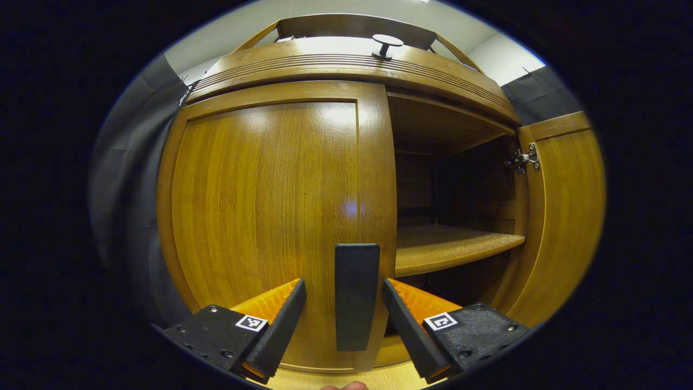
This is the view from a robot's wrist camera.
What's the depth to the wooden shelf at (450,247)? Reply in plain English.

The wooden shelf at (450,247) sits 20.3cm from the camera.

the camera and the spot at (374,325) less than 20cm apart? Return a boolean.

True

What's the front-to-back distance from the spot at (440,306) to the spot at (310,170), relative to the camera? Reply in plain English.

Along the optical axis, the spot at (310,170) is offset behind the spot at (440,306) by 6.5cm.

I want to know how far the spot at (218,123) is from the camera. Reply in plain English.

From the lens, the spot at (218,123) is about 13.2cm away.

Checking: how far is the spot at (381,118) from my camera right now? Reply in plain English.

In this image, the depth of the spot at (381,118) is roughly 14.7cm.

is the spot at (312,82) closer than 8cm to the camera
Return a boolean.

False

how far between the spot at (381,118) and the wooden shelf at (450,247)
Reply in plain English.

From the spot at (381,118) to the wooden shelf at (450,247) it is 20.8cm.

